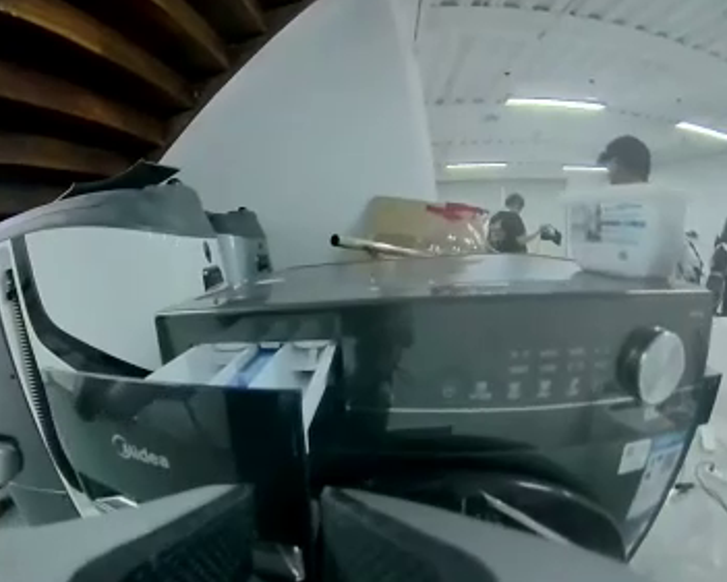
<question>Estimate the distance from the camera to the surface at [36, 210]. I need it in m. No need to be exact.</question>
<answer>0.39 metres</answer>
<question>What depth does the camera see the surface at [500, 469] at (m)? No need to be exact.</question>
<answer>0.25 metres</answer>
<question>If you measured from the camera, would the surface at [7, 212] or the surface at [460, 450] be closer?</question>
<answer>the surface at [460, 450]</answer>
